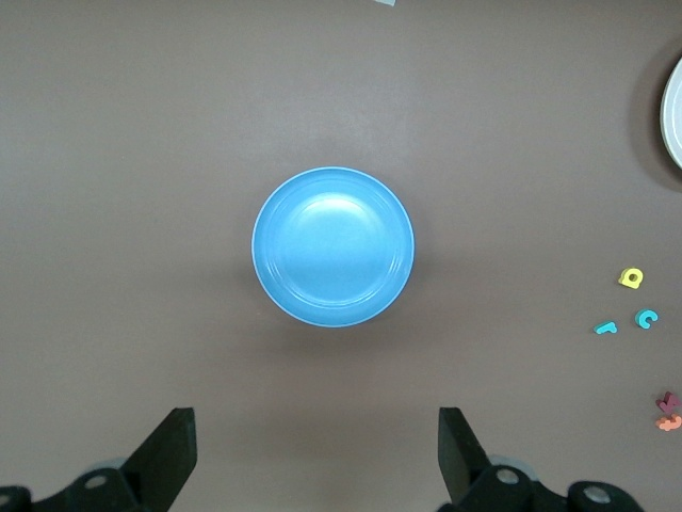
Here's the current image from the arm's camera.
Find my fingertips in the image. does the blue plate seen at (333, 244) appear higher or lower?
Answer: higher
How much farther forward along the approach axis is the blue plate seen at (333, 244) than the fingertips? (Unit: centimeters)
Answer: 36.2 cm
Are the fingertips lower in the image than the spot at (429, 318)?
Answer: yes
